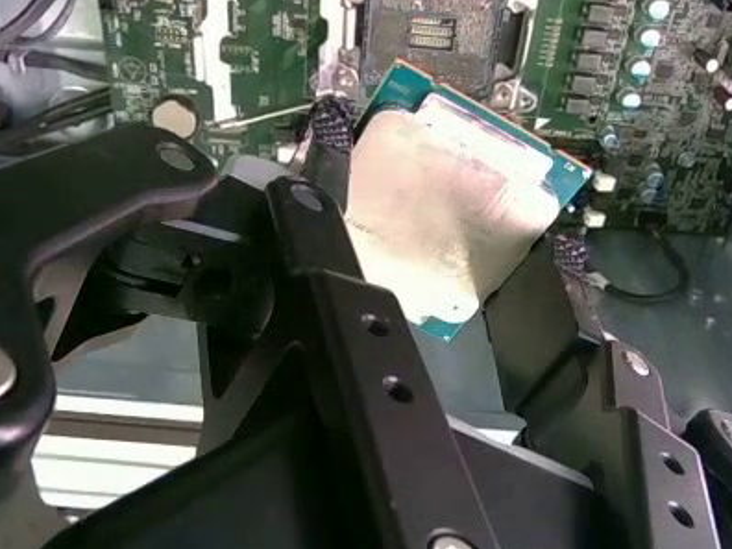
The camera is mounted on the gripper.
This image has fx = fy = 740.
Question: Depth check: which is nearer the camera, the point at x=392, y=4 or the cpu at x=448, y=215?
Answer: the cpu at x=448, y=215

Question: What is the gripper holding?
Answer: A computer processor chip.

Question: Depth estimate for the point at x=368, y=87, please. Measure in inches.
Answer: 12.8 inches

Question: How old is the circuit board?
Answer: Can't tell from the photo.

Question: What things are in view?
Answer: A black robot gripper, a CPU with a metal lid, green circuit boards, a CPU socket, a round coin-like battery, capacitors and some cables.

